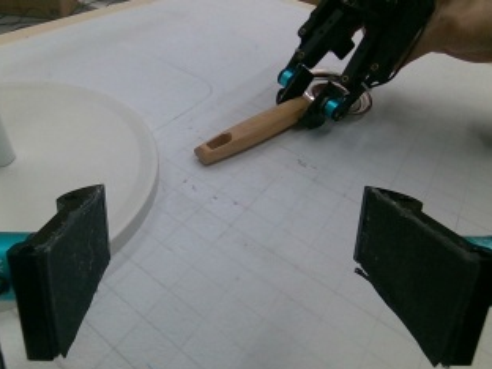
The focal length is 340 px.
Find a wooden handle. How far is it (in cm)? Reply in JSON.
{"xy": [260, 128], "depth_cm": 27.2}
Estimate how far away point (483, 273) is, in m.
0.061
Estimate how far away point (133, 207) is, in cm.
20.5
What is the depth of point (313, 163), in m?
0.270
